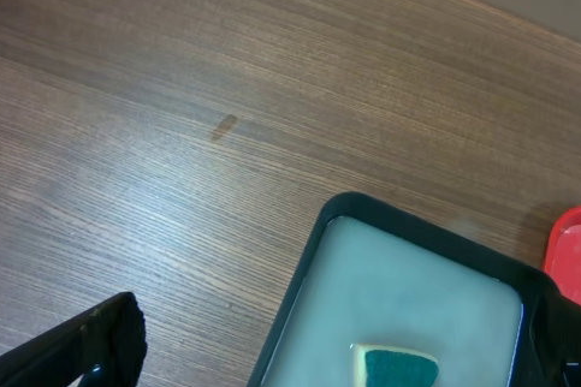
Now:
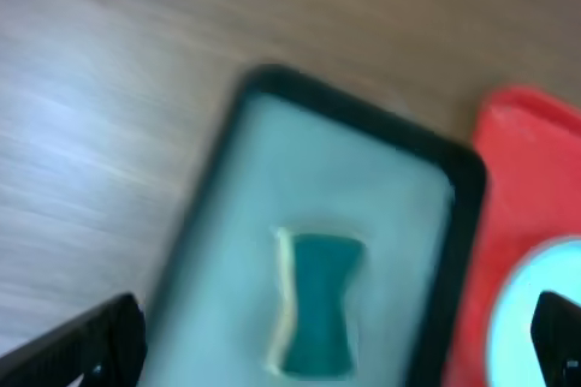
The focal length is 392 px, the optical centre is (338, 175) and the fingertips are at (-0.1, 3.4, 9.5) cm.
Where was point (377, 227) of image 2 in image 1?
[448, 345]
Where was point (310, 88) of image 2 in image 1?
[384, 212]
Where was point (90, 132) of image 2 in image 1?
[197, 247]
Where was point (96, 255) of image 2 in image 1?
[194, 358]
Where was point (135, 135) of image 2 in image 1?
[237, 252]
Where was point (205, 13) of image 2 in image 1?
[304, 148]
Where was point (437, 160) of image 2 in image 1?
[505, 278]
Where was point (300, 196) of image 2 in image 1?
[374, 312]
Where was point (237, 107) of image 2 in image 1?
[321, 229]
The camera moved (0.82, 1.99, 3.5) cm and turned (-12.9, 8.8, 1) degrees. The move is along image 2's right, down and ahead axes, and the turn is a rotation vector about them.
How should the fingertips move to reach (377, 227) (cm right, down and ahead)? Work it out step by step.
In image 1: (448, 345)
Lens distortion: small, but the parallax is too slight for a reliable depth
Depth by eye ≈ 28.8 cm
Right of the camera = (x - centre x) * depth / focal length = (377 - 338) * 28.8 / 392 = 2.9 cm
Down from the camera = (y - centre y) * depth / focal length = (227 - 175) * 28.8 / 392 = 3.8 cm
From the fingertips = (right, down, depth) - fingertips = (2.9, 3.8, 28.8) - (-0.1, 3.4, 9.5) = (3.0, 0.4, 19.3) cm
Between the fingers? no
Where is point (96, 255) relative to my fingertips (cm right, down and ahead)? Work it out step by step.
In image 1: (194, 358)
Lens distortion: small
With the camera's turn undone = (194, 358) rotated by (12.9, -8.8, -1) degrees = (138, 270)
Parallax in x = 138 - 96 = 42 px
Pixels from centre = 138 - 338 = -200 px
Depth = (focal length * move right - pixels from centre * move ahead) / parallax = (392 * 0.82 - (-200) * 3.5) / 42 = (321.44 - (-700)) / 42 = 1021.44 / 42 = 24.3 cm
Right of the camera ≈ -15.2 cm
Down from the camera ≈ 5.0 cm
From the fingertips = (right, down, depth) - fingertips = (-15.2, 5.0, 24.3) - (-0.1, 3.4, 9.5) = (-15.1, 1.6, 14.8) cm
Between the fingers? no
